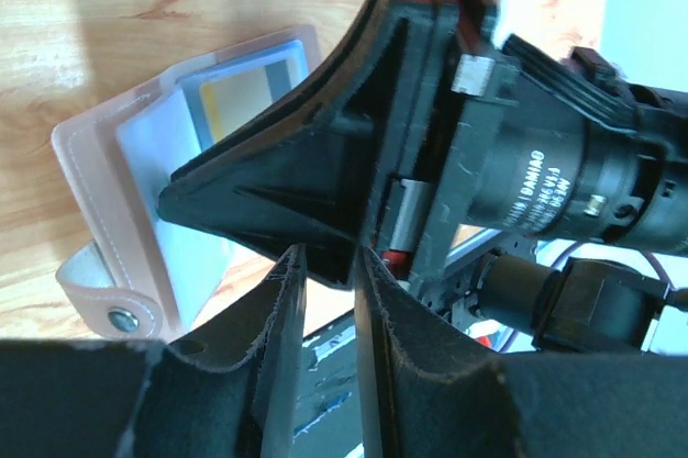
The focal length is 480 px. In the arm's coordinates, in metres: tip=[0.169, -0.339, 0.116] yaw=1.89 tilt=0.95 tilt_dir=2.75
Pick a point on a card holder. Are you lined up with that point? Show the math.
Card holder: at (139, 279)
Going straight down, the gripper lands at: (263, 229)
Gap right in the picture ≈ -0.036 m
Gap up in the picture ≈ -0.020 m
Picture right, in the arm's axes = (cos(yaw), sin(yaw)) = (cos(1.89), sin(1.89)) = (-0.314, 0.949)
Picture up, in the arm's axes = (-sin(yaw), cos(yaw)) = (-0.949, -0.314)
Move = gap right × picture right + gap up × picture up = -0.036 × (-0.314, 0.949) + (-0.020) × (-0.949, -0.314) = (0.030, -0.028) m
Target = tip + move = (0.169, -0.339) + (0.030, -0.028) = (0.199, -0.367) m
Distance to move = √(0.030² + (-0.028)²) = 0.041 m
Lined up (within 0.02 m)? 0.041 ≥ 0.02, so no
